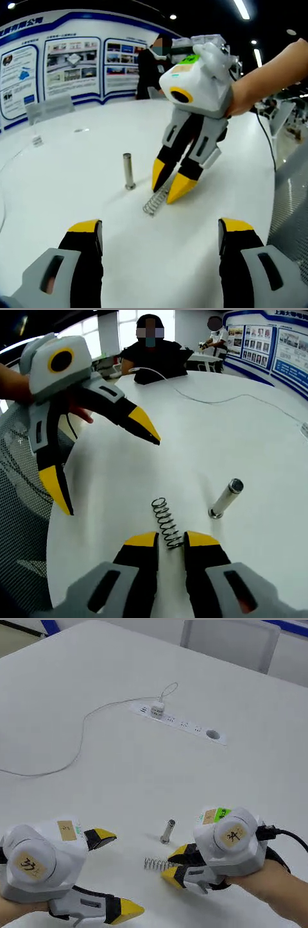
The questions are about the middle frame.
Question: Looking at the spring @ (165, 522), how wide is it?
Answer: 0.6 inches.

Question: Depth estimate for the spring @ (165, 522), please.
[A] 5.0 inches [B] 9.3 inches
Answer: A

